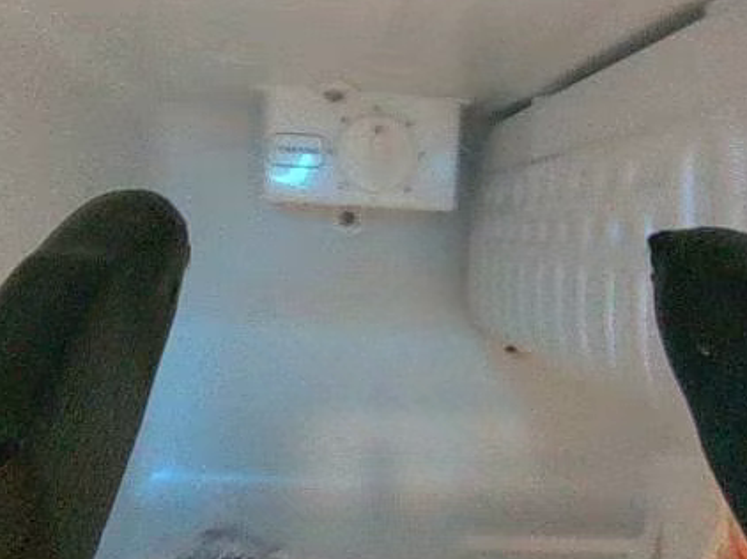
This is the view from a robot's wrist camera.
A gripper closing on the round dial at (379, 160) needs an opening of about 3 cm.
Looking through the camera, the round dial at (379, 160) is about 28 cm away.
